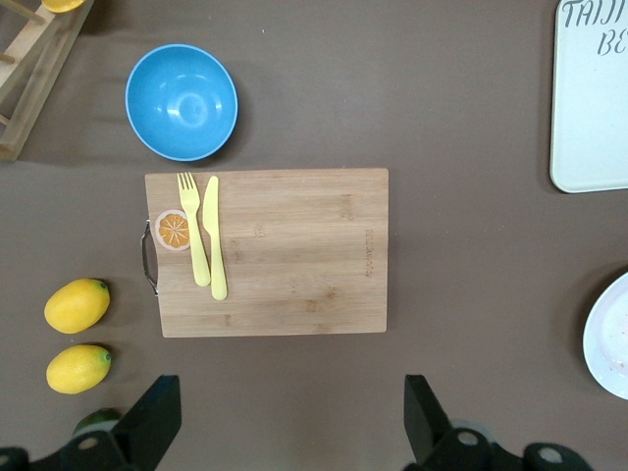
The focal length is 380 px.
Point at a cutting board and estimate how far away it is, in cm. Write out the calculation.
Pixel: (304, 233)
Edge pixels: (156, 255), (387, 250)
Apparent size = √((387 - 156)² + (255 - 250)²) = 231 px
Real size ≈ 32.1 cm
Distance = focal length × real size / apparent size = 380 × 32.1 / 231 = 52.8 cm
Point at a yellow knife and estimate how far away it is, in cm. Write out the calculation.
Pixel: (210, 201)
Edge pixels: (209, 183), (218, 299)
Apparent size = √((218 - 209)² + (299 - 183)²) = 116 px
Real size ≈ 16.3 cm
Distance = focal length × real size / apparent size = 380 × 16.3 / 116 = 53.4 cm
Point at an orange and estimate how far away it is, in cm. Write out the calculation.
Pixel: (171, 225)
Edge pixels: (172, 209), (172, 249)
Apparent size = 249 - 209 = 40 px
Real size ≈ 5.6 cm
Distance = focal length × real size / apparent size = 380 × 5.6 / 40 = 53.2 cm
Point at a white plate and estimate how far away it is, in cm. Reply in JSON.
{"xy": [604, 340], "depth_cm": 56.3}
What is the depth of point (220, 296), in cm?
53.8
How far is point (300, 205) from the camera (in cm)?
51.8
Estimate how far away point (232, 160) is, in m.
0.519
